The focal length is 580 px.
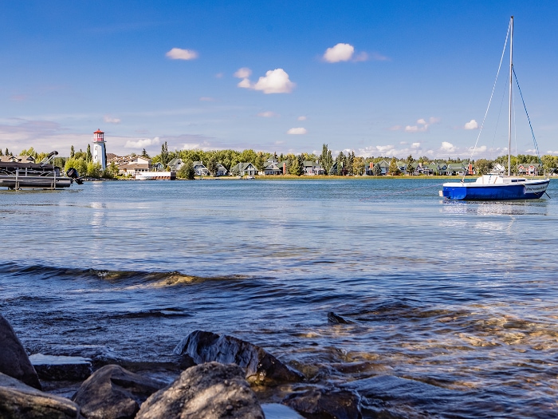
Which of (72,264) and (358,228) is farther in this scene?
(358,228)

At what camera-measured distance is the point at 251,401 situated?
4.14 meters

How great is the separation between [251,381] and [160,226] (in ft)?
83.4

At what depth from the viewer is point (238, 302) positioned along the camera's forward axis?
35.4 ft

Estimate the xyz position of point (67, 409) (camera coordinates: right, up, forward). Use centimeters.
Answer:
(-146, -138, 399)

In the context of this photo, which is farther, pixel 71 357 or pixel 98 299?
pixel 98 299

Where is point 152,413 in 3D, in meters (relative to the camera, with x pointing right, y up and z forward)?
(-0.92, -1.48, 4.20)

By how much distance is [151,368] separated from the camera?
6781mm

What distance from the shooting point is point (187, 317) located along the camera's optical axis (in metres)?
9.53

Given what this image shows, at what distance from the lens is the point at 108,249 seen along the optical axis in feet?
65.6

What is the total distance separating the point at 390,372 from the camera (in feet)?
21.9

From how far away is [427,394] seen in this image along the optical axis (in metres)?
6.00

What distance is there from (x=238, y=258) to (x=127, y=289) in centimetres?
570

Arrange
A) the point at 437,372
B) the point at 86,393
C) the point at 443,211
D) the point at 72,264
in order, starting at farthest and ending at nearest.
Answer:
the point at 443,211 > the point at 72,264 > the point at 437,372 > the point at 86,393

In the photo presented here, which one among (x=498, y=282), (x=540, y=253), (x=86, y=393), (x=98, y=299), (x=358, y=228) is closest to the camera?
(x=86, y=393)

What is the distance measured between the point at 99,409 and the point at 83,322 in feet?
15.0

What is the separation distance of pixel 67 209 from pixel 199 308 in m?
39.6

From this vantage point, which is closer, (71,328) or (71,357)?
(71,357)

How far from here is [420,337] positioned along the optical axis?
26.8 feet

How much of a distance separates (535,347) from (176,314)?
5.53m

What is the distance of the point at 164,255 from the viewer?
18.2 metres

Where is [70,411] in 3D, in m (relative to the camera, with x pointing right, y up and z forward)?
(-1.44, -1.40, 4.00)

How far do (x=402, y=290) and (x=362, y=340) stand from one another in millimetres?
4226
